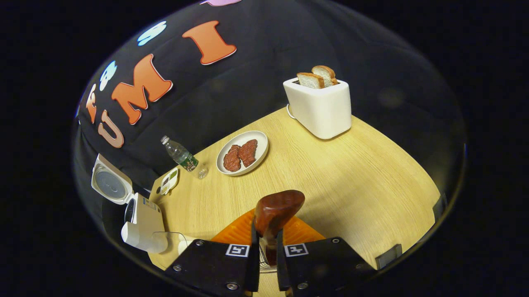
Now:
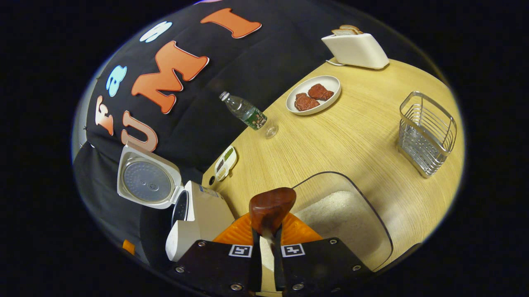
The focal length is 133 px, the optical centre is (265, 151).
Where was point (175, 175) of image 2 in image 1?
[128, 186]
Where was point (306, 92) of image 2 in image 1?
[239, 146]
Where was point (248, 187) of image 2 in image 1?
[176, 210]
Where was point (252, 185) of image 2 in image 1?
[179, 210]
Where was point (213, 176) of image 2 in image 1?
[160, 187]
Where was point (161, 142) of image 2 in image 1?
[126, 144]
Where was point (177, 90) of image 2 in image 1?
[143, 108]
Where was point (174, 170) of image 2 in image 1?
[127, 183]
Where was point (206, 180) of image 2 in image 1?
[155, 187]
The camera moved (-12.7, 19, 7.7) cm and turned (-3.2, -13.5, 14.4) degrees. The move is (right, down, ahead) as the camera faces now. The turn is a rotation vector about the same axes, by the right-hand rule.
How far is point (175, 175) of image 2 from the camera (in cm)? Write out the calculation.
In image 1: (128, 186)
Lens distortion: too large to triangulate
Depth by eye ≈ 34.4 cm
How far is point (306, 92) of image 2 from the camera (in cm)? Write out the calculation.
In image 1: (239, 146)
Lens distortion: too large to triangulate
Depth by eye ≈ 40.9 cm
